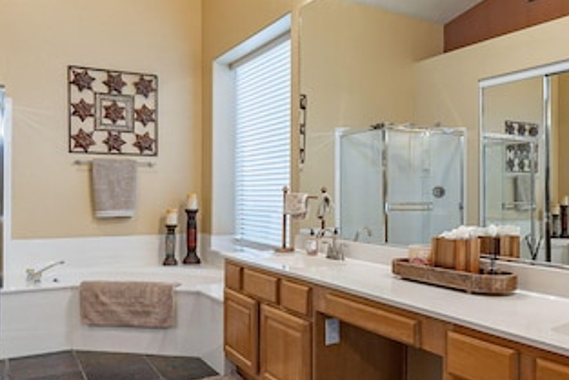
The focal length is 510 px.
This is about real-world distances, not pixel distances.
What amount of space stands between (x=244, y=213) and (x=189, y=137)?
883 mm

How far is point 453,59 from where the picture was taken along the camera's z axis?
7.07 ft

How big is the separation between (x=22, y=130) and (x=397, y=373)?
3.31 meters

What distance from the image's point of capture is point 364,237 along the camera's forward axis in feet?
8.85

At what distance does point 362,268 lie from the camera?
2442 mm

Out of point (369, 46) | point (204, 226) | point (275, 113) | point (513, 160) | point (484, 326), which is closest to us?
point (484, 326)

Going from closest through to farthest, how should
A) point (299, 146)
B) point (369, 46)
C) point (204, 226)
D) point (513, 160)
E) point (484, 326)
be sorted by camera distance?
1. point (484, 326)
2. point (513, 160)
3. point (369, 46)
4. point (299, 146)
5. point (204, 226)

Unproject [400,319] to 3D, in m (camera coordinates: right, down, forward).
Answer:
(0.39, 0.43, 1.66)

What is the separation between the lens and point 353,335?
7.41 ft

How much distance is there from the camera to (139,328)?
3572 millimetres

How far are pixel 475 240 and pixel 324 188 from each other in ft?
4.20

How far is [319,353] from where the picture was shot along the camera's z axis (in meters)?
2.15

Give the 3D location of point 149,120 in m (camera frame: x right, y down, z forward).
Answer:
(-1.14, -0.59, 4.48)

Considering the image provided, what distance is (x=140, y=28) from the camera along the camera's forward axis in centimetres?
447

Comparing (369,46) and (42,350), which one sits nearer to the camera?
(369,46)

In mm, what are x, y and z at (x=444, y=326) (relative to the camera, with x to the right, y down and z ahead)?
(483, 409, 1494)

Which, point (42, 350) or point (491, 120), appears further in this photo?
point (42, 350)

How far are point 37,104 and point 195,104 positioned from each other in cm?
126

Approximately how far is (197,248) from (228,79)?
1516 millimetres

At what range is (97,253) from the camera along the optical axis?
429 cm

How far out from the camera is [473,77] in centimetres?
207

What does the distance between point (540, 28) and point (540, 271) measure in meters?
0.88

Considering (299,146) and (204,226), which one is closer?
(299,146)
